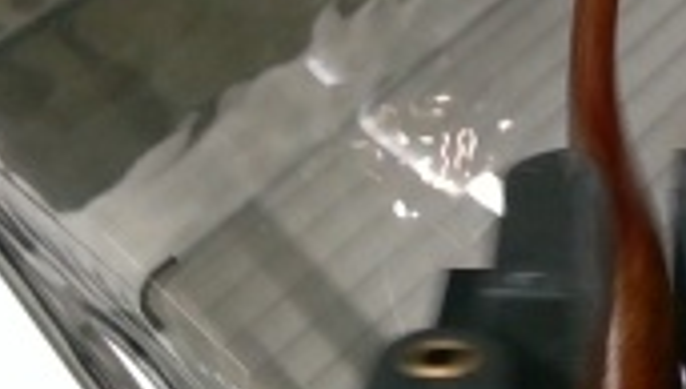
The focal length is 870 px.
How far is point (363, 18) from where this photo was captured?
220mm

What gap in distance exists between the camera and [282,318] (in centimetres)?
20.5

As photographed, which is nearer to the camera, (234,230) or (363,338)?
(363,338)

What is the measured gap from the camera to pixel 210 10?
0.641 ft

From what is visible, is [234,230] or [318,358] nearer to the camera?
[318,358]

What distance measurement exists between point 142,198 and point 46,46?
56mm

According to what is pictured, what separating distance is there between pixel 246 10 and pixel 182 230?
0.06 metres

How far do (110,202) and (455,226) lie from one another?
8.6cm

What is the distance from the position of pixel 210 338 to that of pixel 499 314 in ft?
0.45

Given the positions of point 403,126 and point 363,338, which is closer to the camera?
point 363,338

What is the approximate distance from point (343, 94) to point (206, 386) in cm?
7.7

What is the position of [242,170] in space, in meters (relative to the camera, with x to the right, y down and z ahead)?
(-0.023, -0.006, 0.225)

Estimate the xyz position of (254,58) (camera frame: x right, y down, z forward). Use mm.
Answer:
(-19, -32, 209)

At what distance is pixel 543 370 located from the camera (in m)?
0.07

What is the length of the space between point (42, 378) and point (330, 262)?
6.7 centimetres

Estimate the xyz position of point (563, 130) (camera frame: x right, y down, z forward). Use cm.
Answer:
(5.4, -1.6, 20.9)

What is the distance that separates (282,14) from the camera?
206mm

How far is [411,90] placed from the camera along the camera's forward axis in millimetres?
226

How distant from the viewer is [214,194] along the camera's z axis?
0.22 metres

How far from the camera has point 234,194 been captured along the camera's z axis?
22.3 centimetres

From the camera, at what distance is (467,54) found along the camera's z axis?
22.8cm
